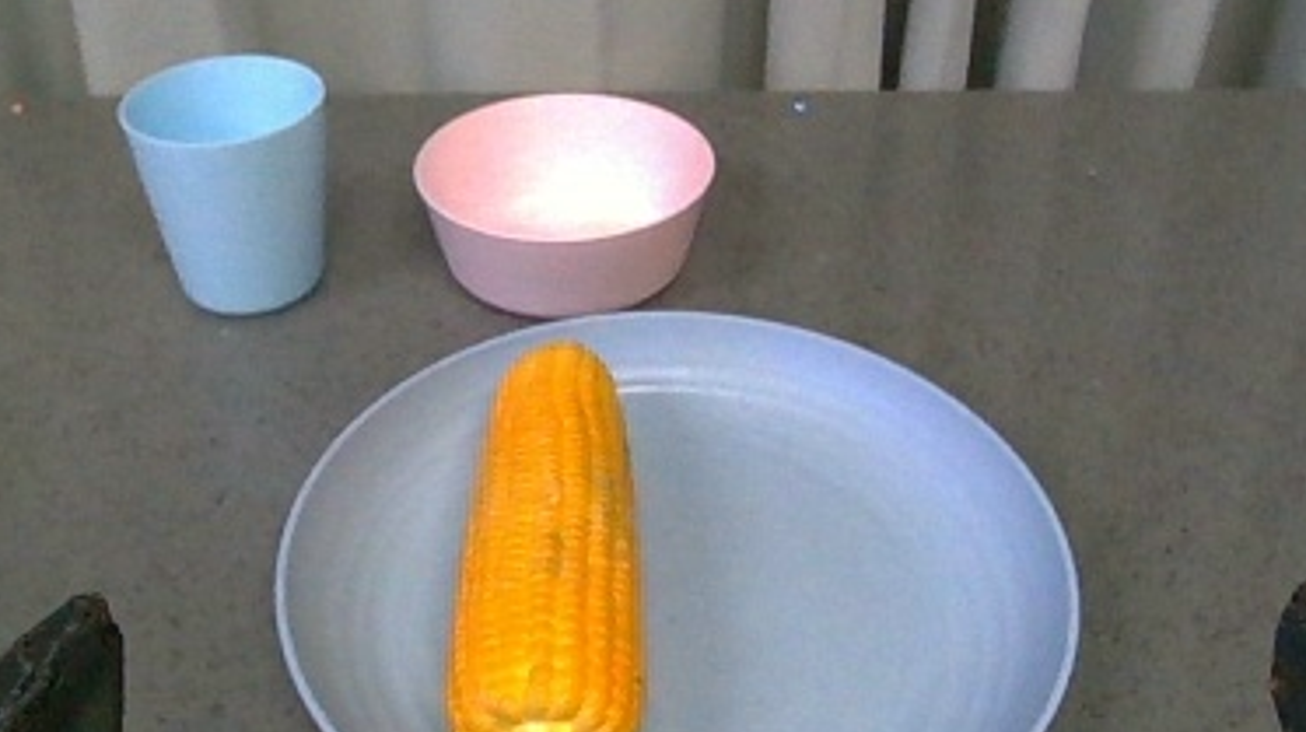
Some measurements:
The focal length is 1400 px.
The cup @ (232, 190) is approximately 2.5 in in width.
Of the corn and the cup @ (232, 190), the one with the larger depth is the cup.
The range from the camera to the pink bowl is 23.6 in.
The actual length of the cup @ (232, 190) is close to 4.0 in.
